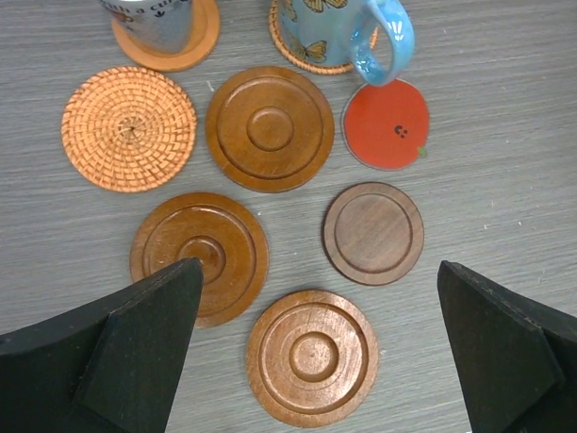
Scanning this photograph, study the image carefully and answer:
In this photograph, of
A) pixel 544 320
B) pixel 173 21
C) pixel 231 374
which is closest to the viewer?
pixel 544 320

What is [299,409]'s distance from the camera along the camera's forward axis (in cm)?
32.7

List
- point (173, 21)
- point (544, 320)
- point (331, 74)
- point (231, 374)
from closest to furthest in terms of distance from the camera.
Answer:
point (544, 320)
point (173, 21)
point (231, 374)
point (331, 74)

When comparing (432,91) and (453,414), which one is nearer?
(453,414)

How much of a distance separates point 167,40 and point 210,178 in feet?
0.369

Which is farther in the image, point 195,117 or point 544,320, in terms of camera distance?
point 195,117

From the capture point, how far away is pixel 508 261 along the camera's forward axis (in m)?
0.354

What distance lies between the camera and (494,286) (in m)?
0.109

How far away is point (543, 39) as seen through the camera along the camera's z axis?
1.241ft

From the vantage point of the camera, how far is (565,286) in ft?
1.158

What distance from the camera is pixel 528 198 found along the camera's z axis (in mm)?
360

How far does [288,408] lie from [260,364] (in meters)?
0.041

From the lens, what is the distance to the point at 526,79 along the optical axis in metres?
0.373

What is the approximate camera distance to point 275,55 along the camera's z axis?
36.6 centimetres

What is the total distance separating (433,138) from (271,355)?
0.779ft

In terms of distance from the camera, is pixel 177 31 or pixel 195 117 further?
pixel 195 117

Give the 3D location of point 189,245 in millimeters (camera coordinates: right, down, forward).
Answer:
(-80, 24, 338)

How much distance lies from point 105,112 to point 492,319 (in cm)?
34.2

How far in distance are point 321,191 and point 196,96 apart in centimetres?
13.6

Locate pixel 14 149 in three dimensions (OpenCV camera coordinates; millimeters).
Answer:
(-221, -54, 349)

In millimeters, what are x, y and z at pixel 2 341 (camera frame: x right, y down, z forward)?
(-53, 23, 80)

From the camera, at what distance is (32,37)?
35.9cm

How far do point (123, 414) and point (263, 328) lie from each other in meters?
0.240
